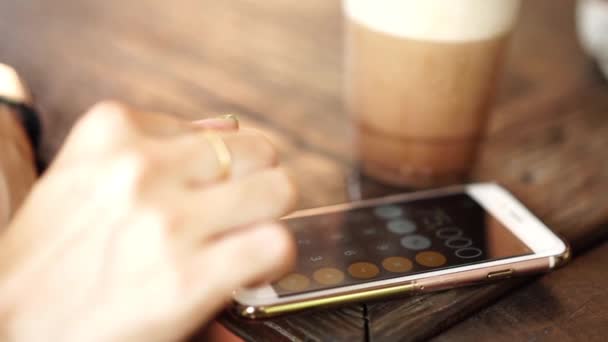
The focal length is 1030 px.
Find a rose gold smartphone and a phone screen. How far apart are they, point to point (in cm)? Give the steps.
Rose gold smartphone: at (408, 249), depth ≈ 41.3 cm
Phone screen: at (394, 243), depth ≈ 41.8 cm
Gap across the image ≈ 0.5 cm
Depth gap = 41.8 − 41.3 = 0.5 cm
Distance = √(gap across the image² + depth gap²) = √(0.5² + 0.5²) = 0.7 cm
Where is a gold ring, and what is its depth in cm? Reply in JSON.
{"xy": [220, 153], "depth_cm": 35.9}
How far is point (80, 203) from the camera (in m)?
0.35
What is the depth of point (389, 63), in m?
0.46
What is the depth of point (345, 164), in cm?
49.6
